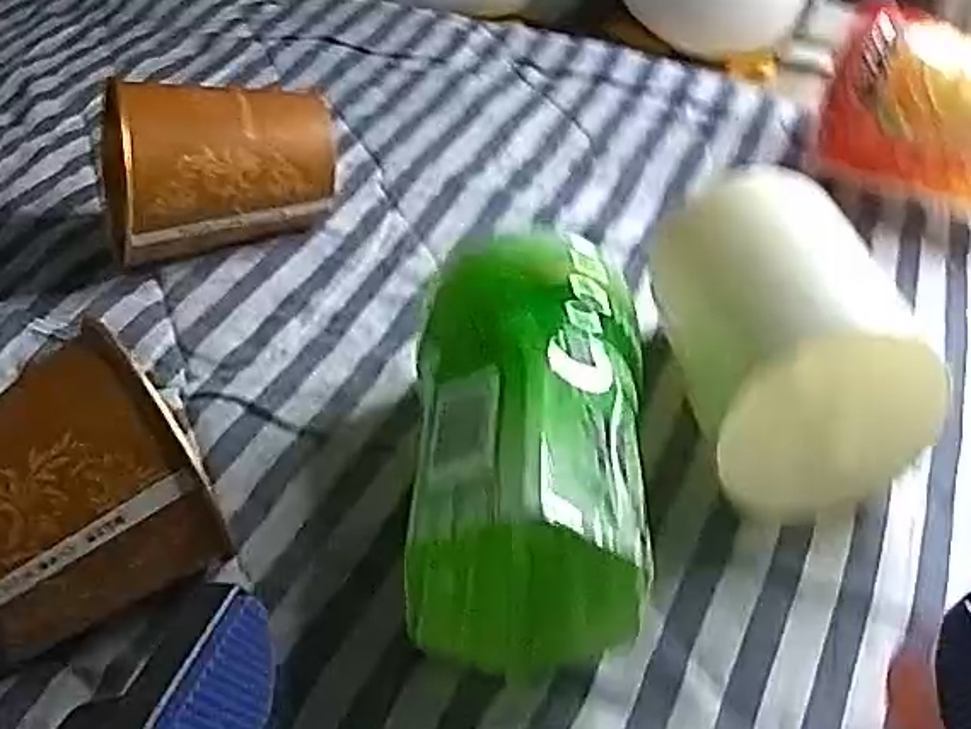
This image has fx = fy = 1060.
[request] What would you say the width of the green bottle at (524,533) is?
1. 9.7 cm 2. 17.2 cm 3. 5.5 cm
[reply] 3
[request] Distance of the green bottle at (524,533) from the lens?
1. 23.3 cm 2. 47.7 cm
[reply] 1
